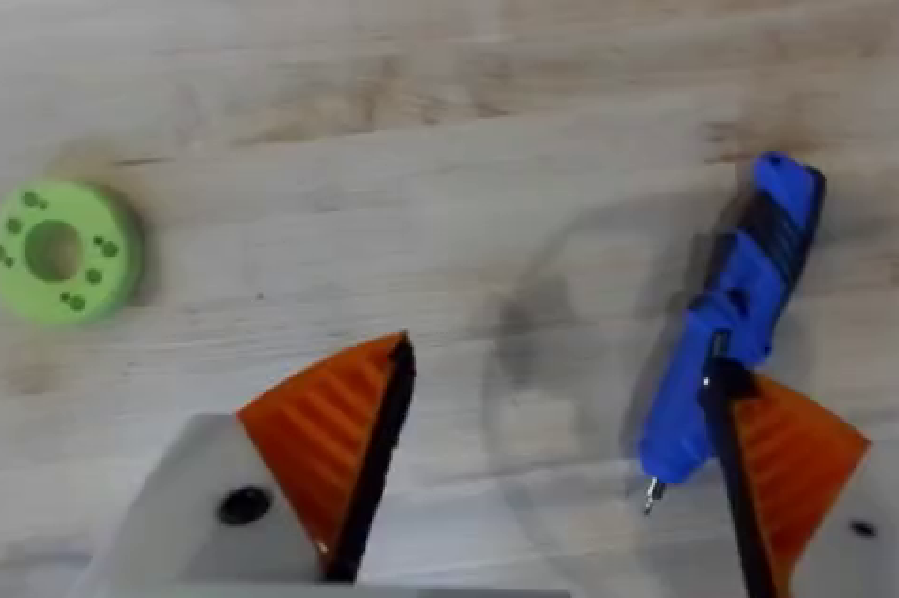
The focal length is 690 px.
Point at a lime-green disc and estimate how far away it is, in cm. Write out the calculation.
Pixel: (61, 238)
Edges: (63, 182), (63, 323)
Span in pixels = 323 - 182 = 141 px
True span: about 8.6 cm
Depth = focal length * true span / span in pixels = 690 * 8.6 / 141 = 42.1 cm
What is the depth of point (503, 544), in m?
0.440
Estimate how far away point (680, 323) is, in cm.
43.2
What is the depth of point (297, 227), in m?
0.436
